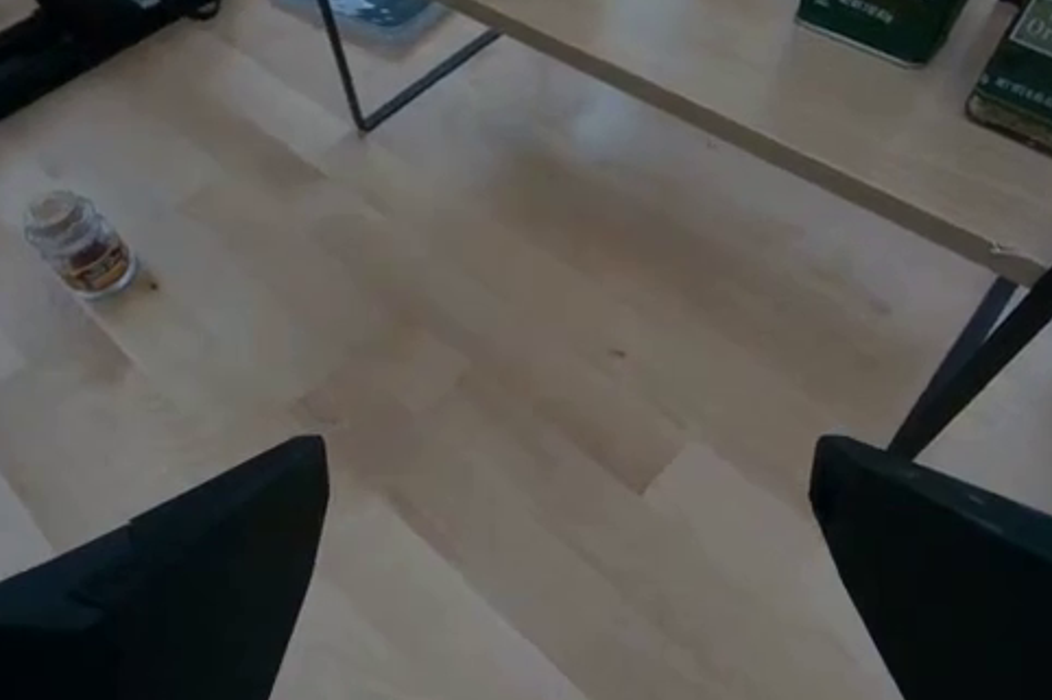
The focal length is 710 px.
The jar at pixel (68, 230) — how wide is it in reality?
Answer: 4 centimetres
